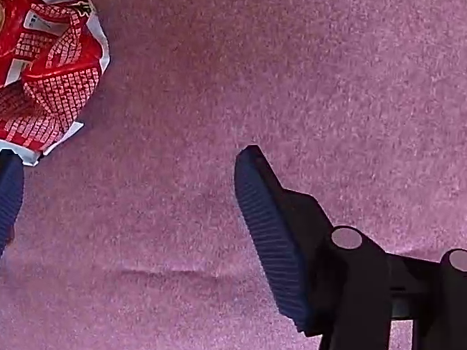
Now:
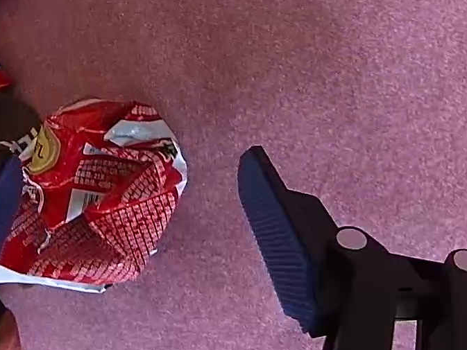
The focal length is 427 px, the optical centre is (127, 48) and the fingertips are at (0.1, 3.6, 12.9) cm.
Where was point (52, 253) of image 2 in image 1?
out of view
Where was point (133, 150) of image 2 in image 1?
[57, 6]
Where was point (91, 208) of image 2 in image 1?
[26, 72]
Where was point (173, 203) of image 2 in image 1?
[97, 77]
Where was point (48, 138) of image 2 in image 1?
out of view
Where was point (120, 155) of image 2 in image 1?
[46, 18]
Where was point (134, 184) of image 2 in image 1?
[58, 41]
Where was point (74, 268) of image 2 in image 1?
[7, 124]
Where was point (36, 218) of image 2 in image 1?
out of view
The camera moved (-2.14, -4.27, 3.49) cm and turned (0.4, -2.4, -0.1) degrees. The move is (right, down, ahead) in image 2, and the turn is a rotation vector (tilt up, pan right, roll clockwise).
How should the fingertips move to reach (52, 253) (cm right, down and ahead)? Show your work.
Match in image 1: out of view, so can't triangulate
Estimated depth ≈ 12.9 cm
Right of the camera ≈ -2.5 cm
Down from the camera ≈ 6.9 cm
Offset = (right, down, depth) - fingertips = (-2.5, 6.9, 12.9) - (0.1, 3.6, 12.9) = (-2.6, 3.3, 0.0) cm
Would closing now pinch that exact spot? no
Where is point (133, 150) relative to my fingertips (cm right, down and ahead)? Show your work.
Match in image 1: (57, 6)
Lens distortion: small
With the camera's turn undone = (57, 6) rotated by (-0.4, 2.4, 0.1) degrees = (75, 9)
Disparity in y = 9 - 150 = -141 px
Pixels from centre = 9 - 48 = -39 px
Depth = (focal length × move down - pixels from centre × move ahead) / disparity = (427 × (-4.27) - (-39) × 3.49) / (-141) = (-1823.29 - (-136.11)) / (-141) = -1687.18 / (-141) = 12.0 cm
Right of the camera = (x - centre x) × depth / focal length = (133 - 127) × 12.0 / 427 = 0.2 cm
Down from the camera = (y - centre y) × depth / focal length = (150 - 48) × 12.0 / 427 = 2.9 cm
Offset = (right, down, depth) - fingertips = (0.2, 2.9, 12.0) - (0.1, 3.6, 12.9) = (0.1, -0.7, -0.9) cm
Would closing now pinch that exact spot? yes
